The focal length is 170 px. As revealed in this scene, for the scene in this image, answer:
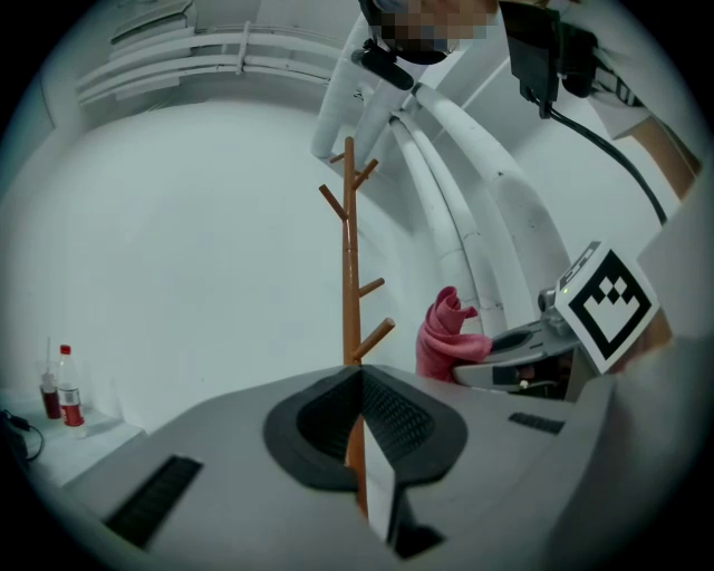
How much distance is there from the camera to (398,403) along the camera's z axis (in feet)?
0.229

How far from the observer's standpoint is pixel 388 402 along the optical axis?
0.253ft

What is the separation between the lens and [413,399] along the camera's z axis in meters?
0.066

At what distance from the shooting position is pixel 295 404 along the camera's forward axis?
0.197ft

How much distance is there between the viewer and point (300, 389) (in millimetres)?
72

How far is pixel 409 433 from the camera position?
6.1 centimetres

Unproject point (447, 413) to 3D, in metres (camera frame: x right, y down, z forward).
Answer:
(0.036, 0.051, 0.054)

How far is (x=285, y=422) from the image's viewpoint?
0.160 ft

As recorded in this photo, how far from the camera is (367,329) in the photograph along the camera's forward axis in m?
0.555

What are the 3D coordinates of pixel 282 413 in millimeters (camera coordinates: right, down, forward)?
(-30, 50, 54)

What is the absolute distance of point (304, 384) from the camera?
0.078 m

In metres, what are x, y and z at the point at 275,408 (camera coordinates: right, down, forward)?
(-0.034, 0.050, 0.055)
